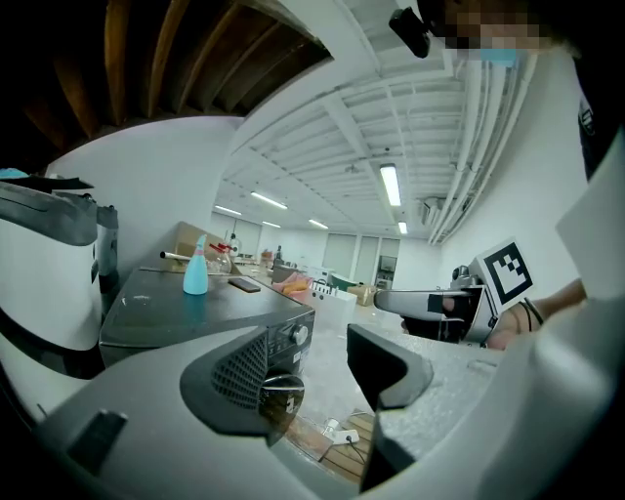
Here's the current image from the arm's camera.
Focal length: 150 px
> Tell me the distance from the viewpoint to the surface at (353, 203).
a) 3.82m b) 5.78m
a
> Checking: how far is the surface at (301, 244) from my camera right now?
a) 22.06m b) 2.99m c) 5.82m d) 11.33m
c
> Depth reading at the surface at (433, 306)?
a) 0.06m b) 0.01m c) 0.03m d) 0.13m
d
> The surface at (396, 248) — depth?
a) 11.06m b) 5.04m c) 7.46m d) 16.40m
b
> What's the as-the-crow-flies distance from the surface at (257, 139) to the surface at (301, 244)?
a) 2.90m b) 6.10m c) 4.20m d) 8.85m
c
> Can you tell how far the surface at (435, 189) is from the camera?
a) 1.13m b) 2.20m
b
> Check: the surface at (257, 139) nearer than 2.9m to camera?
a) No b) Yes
b
